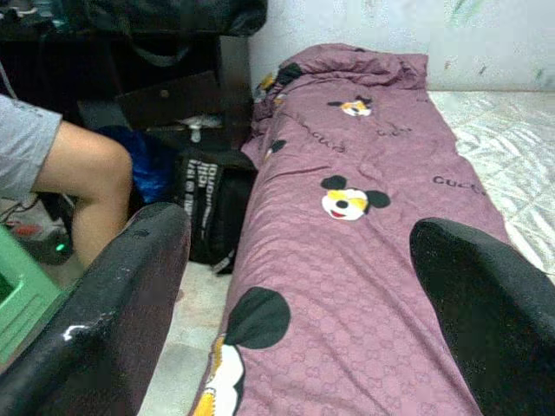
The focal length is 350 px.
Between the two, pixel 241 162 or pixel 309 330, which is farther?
pixel 241 162

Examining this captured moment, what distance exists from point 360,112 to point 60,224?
102.3cm

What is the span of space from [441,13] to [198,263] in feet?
3.704

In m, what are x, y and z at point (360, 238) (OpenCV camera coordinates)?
(0.140, 0.053, 0.595)

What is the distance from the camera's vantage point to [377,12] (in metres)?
1.138

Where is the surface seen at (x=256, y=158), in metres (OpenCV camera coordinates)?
(-0.065, -0.152, 1.102)

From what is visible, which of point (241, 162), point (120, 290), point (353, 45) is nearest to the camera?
point (120, 290)

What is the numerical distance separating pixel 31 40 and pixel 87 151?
1.530 ft

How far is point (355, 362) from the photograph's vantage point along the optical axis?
0.412 m

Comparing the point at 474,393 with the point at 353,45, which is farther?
the point at 353,45

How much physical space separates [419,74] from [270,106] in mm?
493

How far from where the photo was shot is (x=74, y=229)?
0.788m

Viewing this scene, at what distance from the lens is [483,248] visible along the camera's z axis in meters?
0.074

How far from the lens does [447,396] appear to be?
37.8 centimetres

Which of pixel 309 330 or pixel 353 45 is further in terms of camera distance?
pixel 353 45

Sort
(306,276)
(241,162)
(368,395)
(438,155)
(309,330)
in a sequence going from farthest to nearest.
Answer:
(241,162) → (438,155) → (306,276) → (309,330) → (368,395)

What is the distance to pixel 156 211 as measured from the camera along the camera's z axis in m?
0.090

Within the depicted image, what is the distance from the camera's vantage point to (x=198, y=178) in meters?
1.022

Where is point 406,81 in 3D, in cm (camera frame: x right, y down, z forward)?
(41.8, -40.9, 114.1)

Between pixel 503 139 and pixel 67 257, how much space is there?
135.4 centimetres

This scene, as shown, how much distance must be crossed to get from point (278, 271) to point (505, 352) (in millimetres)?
484

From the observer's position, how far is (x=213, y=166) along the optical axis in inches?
39.78

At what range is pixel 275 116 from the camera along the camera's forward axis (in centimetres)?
111.5
